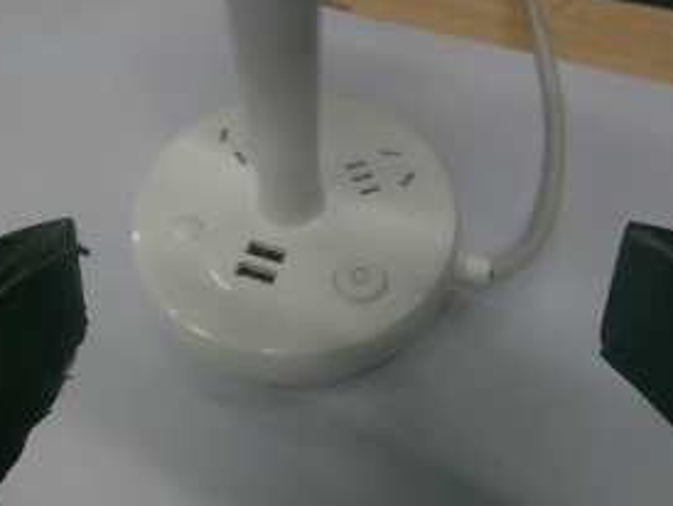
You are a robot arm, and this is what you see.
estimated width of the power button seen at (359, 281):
1.6 cm.
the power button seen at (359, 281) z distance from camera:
17.1 cm.
